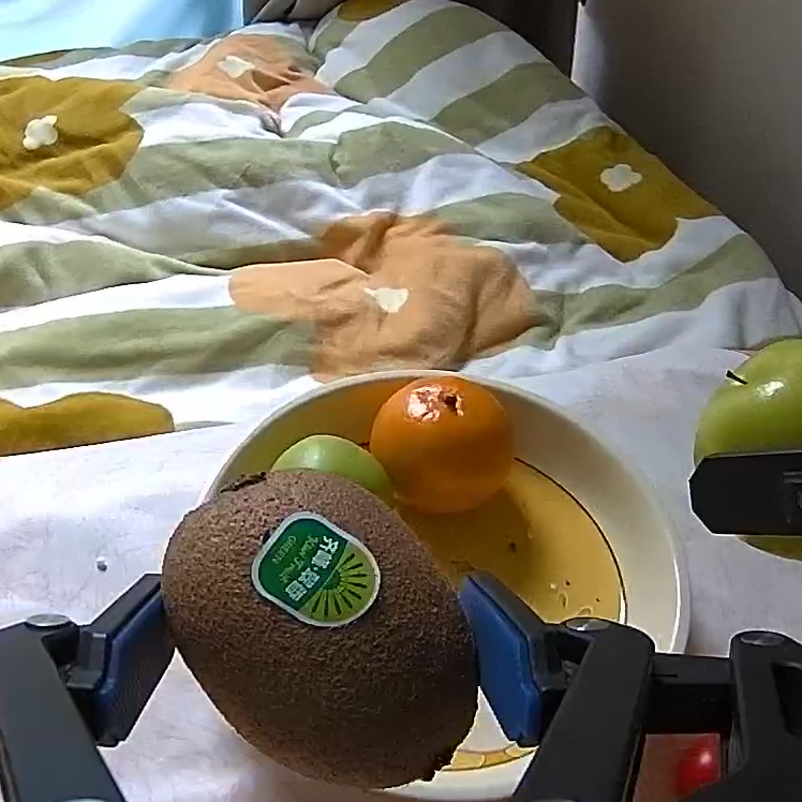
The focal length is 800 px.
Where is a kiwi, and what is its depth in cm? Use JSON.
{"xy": [370, 703], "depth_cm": 12.0}
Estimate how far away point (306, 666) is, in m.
0.121
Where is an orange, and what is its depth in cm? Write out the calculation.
Location: (441, 442)
Edge pixels: (414, 383), (475, 505)
Apparent size = √((475 − 414)² + (505 − 383)²) = 136 px
True size ≈ 5.7 cm
Depth = focal length × true size / apparent size = 800 × 5.7 / 136 = 33.5 cm
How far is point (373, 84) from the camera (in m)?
1.074
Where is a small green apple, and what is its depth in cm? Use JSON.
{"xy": [799, 394], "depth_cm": 16.3}
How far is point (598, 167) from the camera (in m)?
0.906
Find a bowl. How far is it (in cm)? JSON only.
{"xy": [578, 534], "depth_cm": 34.0}
